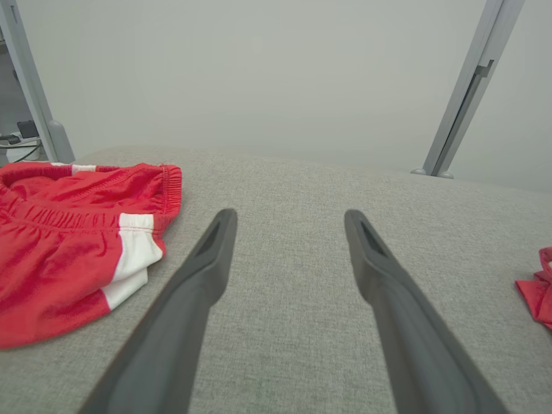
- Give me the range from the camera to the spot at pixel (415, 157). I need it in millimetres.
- Depth: 654 mm.
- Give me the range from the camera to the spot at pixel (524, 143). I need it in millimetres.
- Depth: 591 mm.
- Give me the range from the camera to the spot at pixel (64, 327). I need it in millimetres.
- Depth: 180 mm.
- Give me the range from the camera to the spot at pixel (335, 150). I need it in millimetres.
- Depth: 682 mm.
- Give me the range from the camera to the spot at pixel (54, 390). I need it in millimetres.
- Depth: 160 mm.
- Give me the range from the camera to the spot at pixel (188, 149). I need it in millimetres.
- Depth: 434 mm.
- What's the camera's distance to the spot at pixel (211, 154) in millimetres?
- 415 mm.
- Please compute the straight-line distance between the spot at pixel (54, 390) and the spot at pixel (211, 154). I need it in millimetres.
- Approximately 312 mm.
